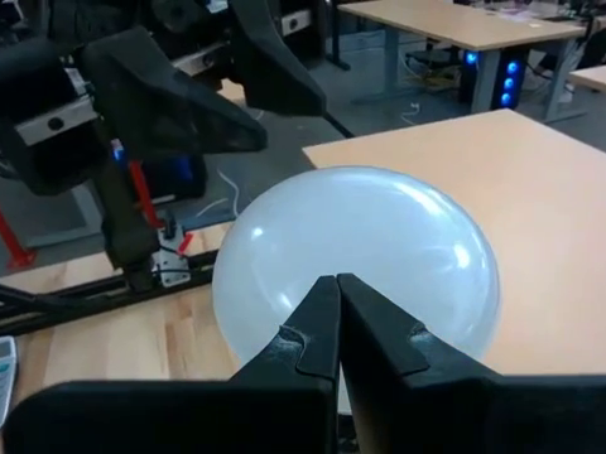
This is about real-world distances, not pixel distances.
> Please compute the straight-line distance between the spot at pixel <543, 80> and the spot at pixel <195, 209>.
288 cm.
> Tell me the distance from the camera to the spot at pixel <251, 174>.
262 cm.
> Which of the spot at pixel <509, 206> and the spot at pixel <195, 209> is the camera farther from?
The spot at pixel <195, 209>.
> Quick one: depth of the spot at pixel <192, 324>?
70 cm.
